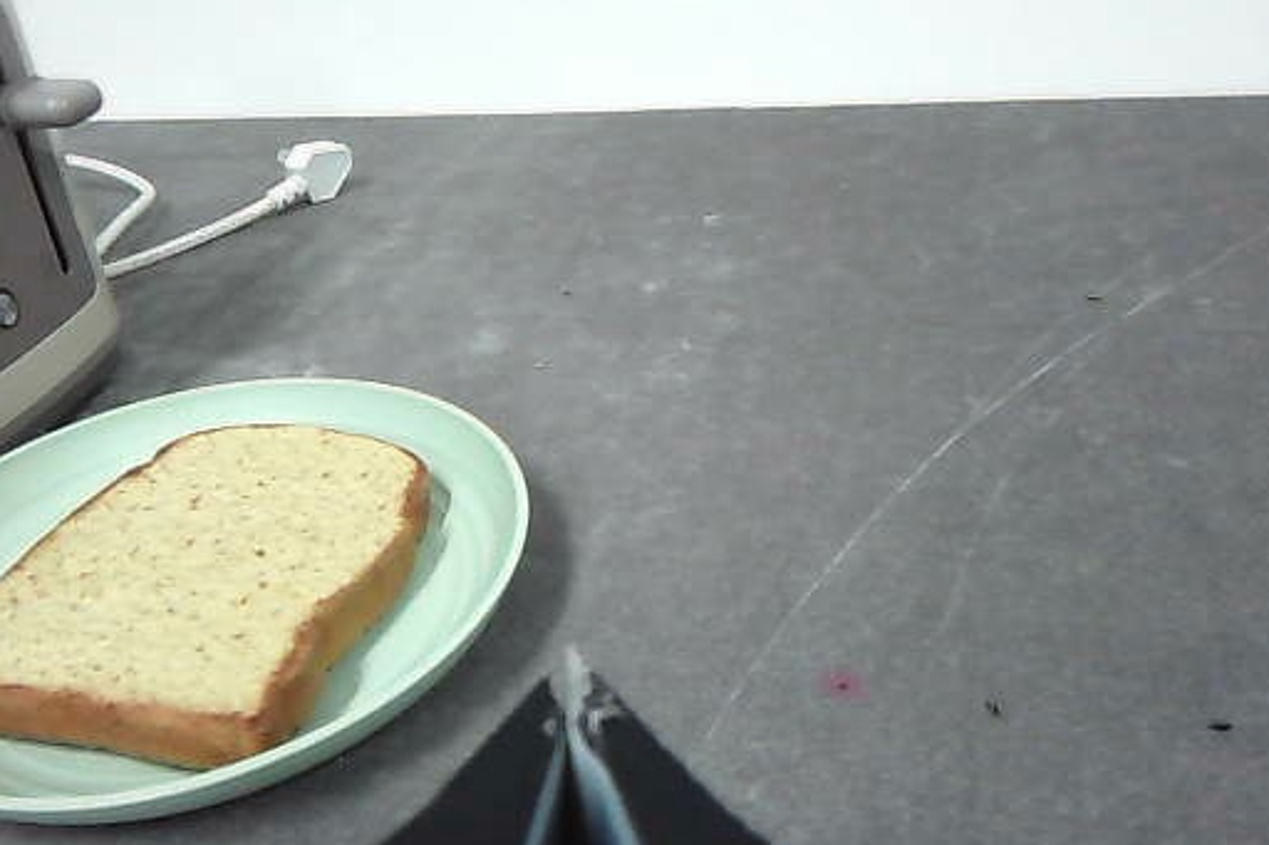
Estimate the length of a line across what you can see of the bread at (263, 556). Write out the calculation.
Actual size ≈ 14.0 cm
Edges: (37, 739), (399, 448)
Size in pixels = √((399 − 37)² + (739 − 448)²) = 464 px
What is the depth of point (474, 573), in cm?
33.4
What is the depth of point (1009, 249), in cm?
50.8
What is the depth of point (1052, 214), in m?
0.536
